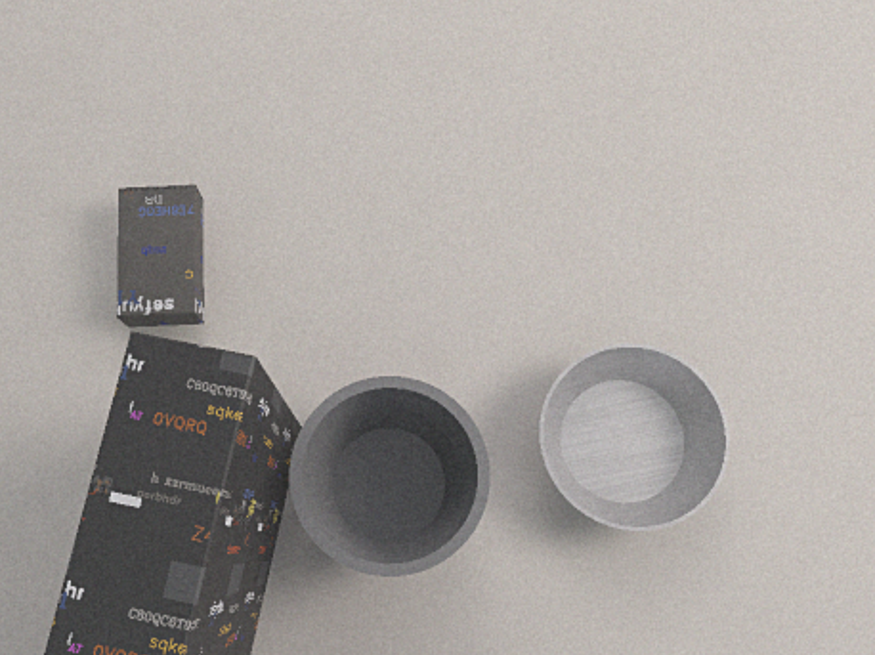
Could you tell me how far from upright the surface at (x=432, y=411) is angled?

9 degrees.

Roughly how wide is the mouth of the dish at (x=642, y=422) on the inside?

7.7 cm.

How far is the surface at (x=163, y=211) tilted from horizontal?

0 degrees.

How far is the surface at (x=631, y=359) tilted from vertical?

31 degrees.

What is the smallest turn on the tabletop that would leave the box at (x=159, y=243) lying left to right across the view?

86 degrees.

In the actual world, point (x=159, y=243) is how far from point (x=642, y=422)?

23.1 cm.

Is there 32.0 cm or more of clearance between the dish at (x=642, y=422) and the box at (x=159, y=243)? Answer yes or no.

No.

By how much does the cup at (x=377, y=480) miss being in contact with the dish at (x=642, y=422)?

3.1 cm.

